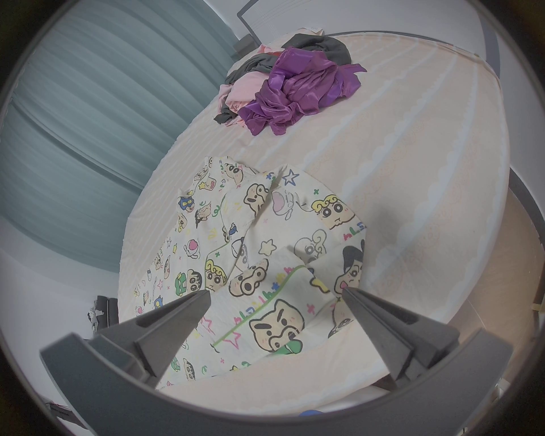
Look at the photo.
How far is the point at x=148, y=227 from me, looking through this camera?
A. 71.9 cm
B. 50.0 cm
Answer:
B. 50.0 cm
Say which is nearer to the lens: the point at x=333, y=185 or the point at x=253, y=118.
A. the point at x=253, y=118
B. the point at x=333, y=185
Answer:
B. the point at x=333, y=185
Compared with the point at x=340, y=177, is the point at x=156, y=234 farther from the camera?
A. No
B. Yes
Answer:
B. Yes
At what distance from the camera does the point at x=400, y=220 appear?
A. 11.3 cm
B. 114.9 cm
C. 24.4 cm
D. 53.0 cm
Answer:
A. 11.3 cm
